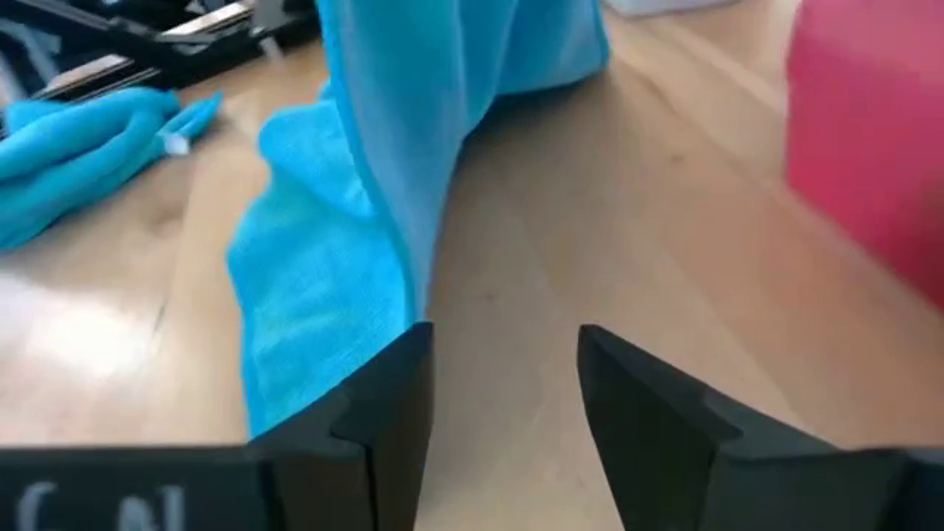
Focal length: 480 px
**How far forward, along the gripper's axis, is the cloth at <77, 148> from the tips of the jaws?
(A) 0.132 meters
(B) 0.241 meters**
B

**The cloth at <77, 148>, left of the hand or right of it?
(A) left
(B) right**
A

